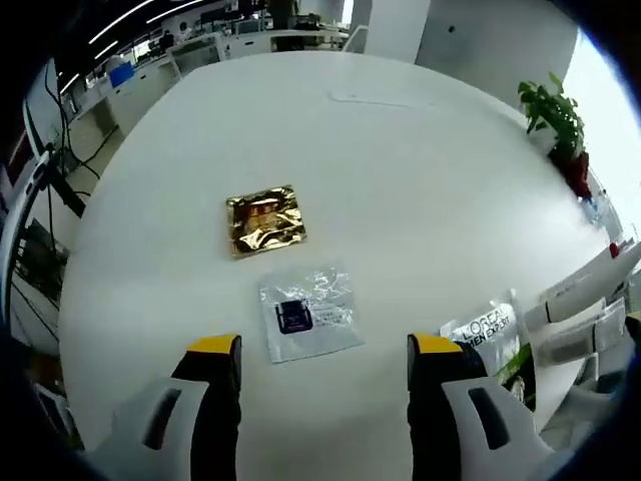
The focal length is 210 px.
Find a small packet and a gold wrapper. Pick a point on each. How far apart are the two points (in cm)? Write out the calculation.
Small packet: pixel (305, 303), depth ≈ 14.2 cm
Gold wrapper: pixel (265, 220), depth ≈ 17.3 cm
Difference in the image plane ≈ 7.0 cm
Depth difference = 17.3 − 14.2 = 3.1 cm
Distance = √(difference in the image plane² + depth difference²) = √(7.0² + 3.1²) = 7.7 cm
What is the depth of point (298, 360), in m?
0.122
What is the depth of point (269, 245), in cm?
16.3
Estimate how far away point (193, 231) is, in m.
0.164
